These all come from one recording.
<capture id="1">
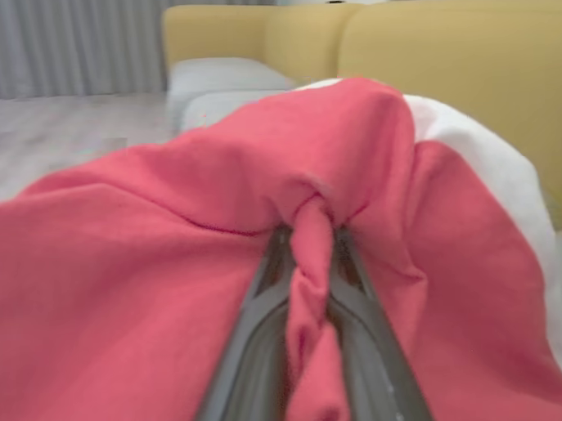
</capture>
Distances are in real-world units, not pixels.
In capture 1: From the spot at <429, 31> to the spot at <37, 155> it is 1.83 meters.
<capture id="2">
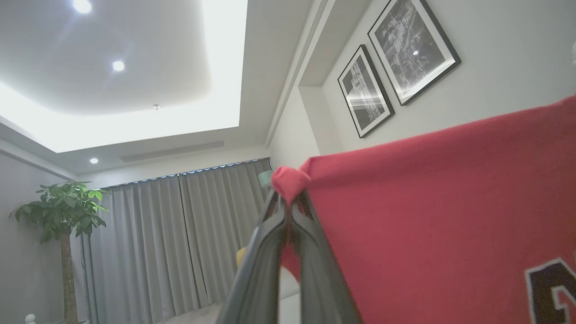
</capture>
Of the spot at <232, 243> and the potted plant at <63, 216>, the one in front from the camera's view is the potted plant at <63, 216>.
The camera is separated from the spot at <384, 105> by 1.66 meters.
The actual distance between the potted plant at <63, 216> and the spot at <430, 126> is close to 3.67 meters.
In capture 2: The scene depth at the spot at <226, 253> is 3.49 meters.
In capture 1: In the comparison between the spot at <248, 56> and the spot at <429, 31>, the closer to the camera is the spot at <429, 31>.
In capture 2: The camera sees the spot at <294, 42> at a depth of 2.20 meters.
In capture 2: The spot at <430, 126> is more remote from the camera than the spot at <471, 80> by 0.25 meters.
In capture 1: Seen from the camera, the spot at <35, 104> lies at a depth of 3.03 meters.
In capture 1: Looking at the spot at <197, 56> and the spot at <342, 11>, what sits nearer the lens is the spot at <342, 11>.
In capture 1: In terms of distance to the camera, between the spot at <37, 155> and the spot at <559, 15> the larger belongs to the spot at <37, 155>.
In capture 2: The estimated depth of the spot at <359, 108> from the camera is 1.95 meters.
